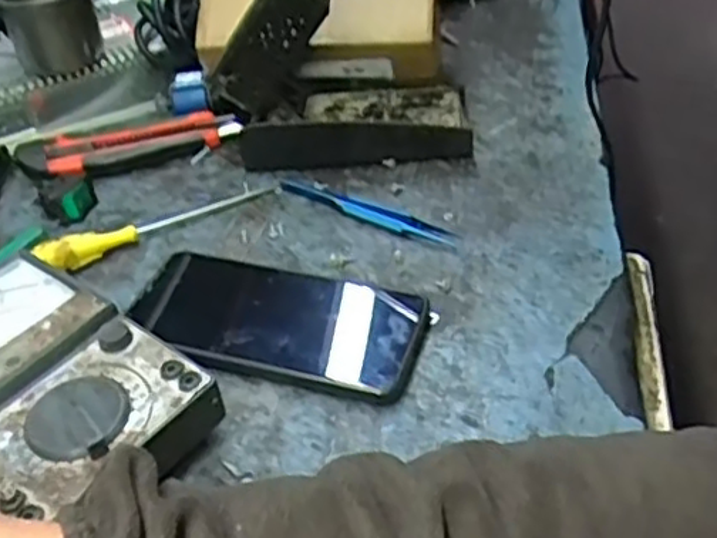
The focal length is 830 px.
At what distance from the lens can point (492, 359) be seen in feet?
1.424

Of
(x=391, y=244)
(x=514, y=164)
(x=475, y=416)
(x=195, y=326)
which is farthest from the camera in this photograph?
(x=514, y=164)

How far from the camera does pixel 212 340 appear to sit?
44.7 cm

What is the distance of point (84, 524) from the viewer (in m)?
0.225

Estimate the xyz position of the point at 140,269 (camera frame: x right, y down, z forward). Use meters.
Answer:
(-0.136, 0.000, 0.517)

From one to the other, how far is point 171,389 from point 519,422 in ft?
0.547

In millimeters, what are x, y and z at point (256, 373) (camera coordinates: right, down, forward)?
(-53, 54, 432)

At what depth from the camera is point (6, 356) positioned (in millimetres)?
399

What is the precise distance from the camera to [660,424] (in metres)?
0.436

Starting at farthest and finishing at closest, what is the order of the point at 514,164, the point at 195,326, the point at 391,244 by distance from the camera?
1. the point at 514,164
2. the point at 391,244
3. the point at 195,326

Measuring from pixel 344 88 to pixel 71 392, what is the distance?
0.333 m

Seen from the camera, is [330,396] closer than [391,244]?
Yes

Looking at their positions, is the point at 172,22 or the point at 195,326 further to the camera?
the point at 172,22

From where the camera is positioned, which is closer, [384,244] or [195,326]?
[195,326]

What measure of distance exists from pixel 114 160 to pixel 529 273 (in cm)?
30.9

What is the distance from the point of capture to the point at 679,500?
26.3 centimetres

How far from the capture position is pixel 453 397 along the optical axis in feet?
1.375

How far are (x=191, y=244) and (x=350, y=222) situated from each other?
103 millimetres

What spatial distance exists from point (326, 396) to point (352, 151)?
0.215 metres

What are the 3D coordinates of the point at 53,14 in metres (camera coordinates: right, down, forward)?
(-0.220, -0.183, 0.597)

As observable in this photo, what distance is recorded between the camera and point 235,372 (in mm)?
435

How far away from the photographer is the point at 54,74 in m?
0.624

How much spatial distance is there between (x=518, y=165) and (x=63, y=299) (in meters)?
0.310
